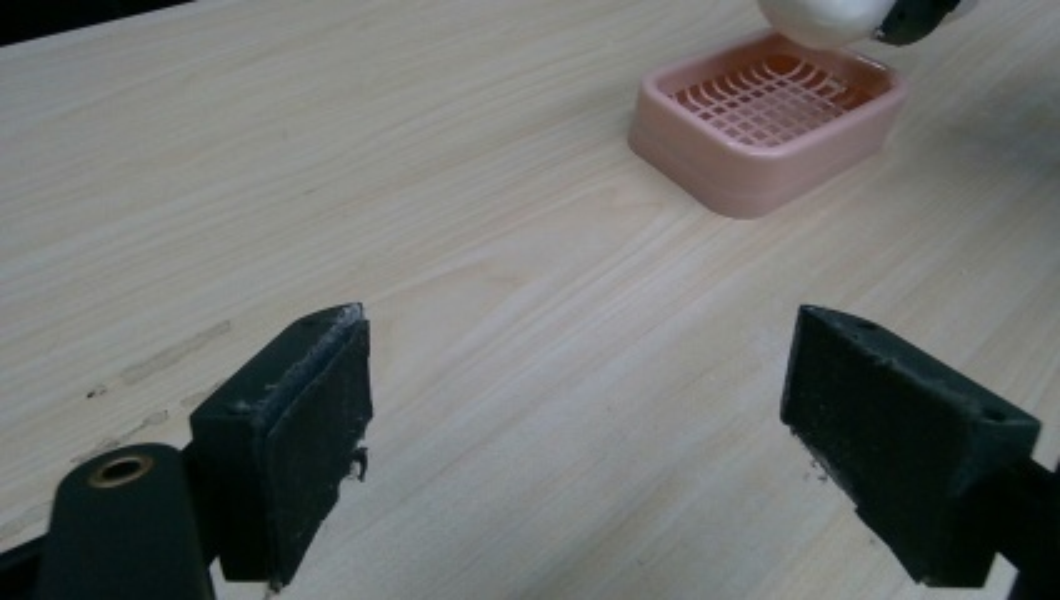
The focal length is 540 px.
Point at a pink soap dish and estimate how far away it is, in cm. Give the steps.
Pixel: (763, 116)
Endpoints: (650, 163), (895, 75)
Span in the image = √((895 - 650)² + (163 - 75)²) = 260 px
Real span ≈ 12.9 cm
Distance = focal length × real span / span in the image = 540 × 12.9 / 260 = 26.8 cm
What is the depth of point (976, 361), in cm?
20.3
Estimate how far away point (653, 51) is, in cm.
34.8
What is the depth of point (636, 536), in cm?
16.3
